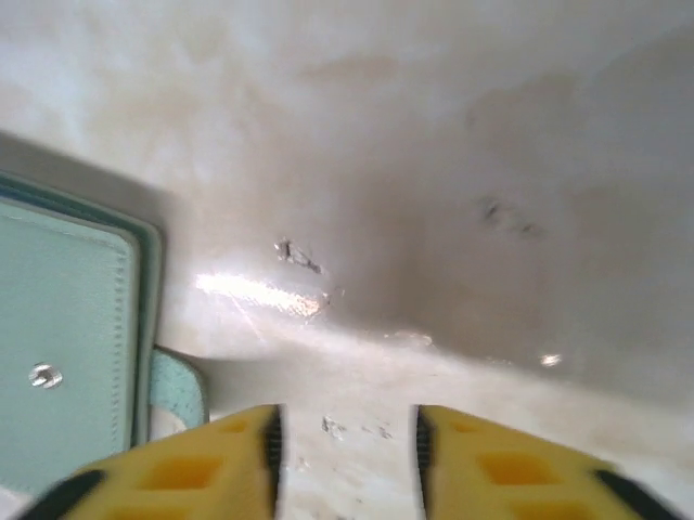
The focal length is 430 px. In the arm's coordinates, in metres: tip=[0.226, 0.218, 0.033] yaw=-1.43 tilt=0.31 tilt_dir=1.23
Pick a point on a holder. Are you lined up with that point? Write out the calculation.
Holder: pixel (65, 358)
Spot straight below the gripper: (374, 366)
Error right in the picture ≈ -0.096 m
Error up in the picture ≈ -0.006 m
Picture right, in the arm's axes = (cos(yaw), sin(yaw)) = (cos(-1.43), sin(-1.43)) = (0.140, -0.990)
Picture up, in the arm's axes = (-sin(yaw), cos(yaw)) = (0.990, 0.140)
Move = error right · picture right + error up · picture up = -0.096 · (0.140, -0.990) + (-0.006) · (0.990, 0.140) = (-0.019, 0.094) m
New position = tip + move = (0.226, 0.218) + (-0.019, 0.094) = (0.207, 0.312) m
Length of the move = √((-0.019)² + 0.094²) = 0.096 m
Lined up (within 0.02 m)? 0.096 ≥ 0.02, so no
